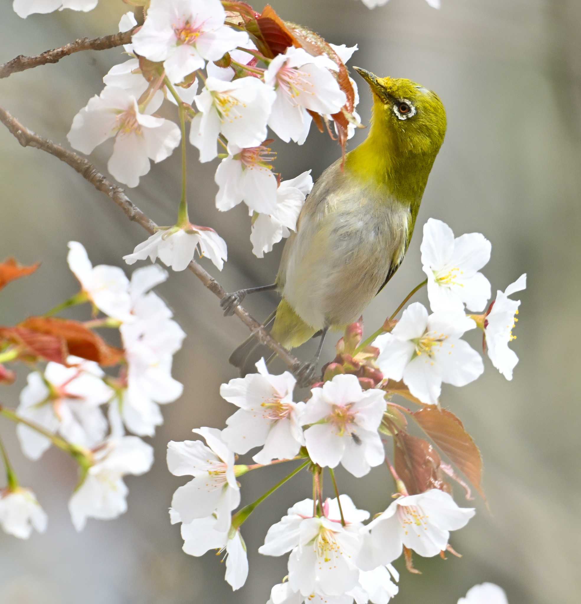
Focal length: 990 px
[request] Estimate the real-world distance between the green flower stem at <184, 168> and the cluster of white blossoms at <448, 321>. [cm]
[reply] Straight line: 9.3 cm.
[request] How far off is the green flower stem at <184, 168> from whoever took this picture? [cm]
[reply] 30.4 cm from the camera.
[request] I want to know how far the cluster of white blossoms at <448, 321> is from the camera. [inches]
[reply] Estimated at 11.8 in.
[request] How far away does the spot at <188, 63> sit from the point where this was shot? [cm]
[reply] 27.9 cm or so.
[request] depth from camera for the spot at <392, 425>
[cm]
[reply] The camera is 31.6 cm from the spot at <392, 425>.
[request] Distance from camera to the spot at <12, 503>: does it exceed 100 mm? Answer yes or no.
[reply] Yes
